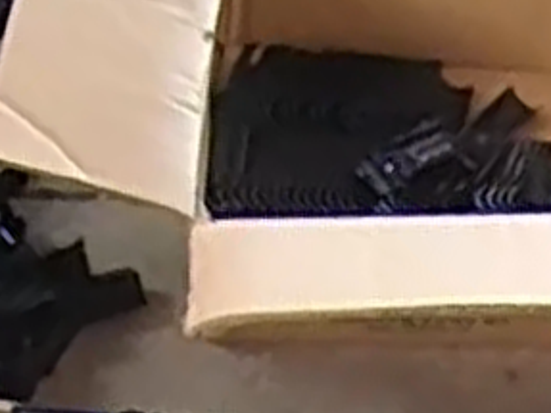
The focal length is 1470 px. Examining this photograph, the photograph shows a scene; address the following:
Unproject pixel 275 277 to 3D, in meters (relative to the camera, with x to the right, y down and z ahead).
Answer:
(0.000, 0.039, 0.798)

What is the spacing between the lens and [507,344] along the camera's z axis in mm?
988

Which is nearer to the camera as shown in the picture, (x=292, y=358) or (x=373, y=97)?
(x=292, y=358)

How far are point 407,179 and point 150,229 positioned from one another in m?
0.24

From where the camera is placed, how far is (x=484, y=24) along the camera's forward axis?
114.4 cm

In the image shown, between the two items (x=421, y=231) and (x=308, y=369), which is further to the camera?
(x=308, y=369)

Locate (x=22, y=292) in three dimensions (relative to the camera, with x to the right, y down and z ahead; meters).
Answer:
(-0.169, 0.057, 0.976)

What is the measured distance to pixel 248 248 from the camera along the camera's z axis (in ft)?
2.70

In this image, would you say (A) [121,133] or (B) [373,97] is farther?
(B) [373,97]

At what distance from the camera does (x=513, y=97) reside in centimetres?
115.8

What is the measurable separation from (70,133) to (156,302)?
6.02 inches

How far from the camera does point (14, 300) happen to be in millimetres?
971

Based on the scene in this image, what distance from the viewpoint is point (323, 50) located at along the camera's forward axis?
114.0 cm

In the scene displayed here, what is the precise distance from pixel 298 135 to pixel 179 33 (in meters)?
0.21

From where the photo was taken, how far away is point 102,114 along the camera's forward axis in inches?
36.77

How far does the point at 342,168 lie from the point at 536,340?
9.48 inches

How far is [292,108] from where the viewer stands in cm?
114.6

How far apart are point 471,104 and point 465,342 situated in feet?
0.80

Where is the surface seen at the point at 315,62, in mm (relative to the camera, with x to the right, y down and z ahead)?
(31, -112, 1144)

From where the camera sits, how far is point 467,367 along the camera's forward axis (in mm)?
983

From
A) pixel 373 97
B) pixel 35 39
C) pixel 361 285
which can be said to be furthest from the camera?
pixel 373 97

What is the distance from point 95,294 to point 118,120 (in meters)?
0.13

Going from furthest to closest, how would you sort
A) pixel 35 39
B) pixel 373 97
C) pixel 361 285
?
pixel 373 97 > pixel 35 39 > pixel 361 285
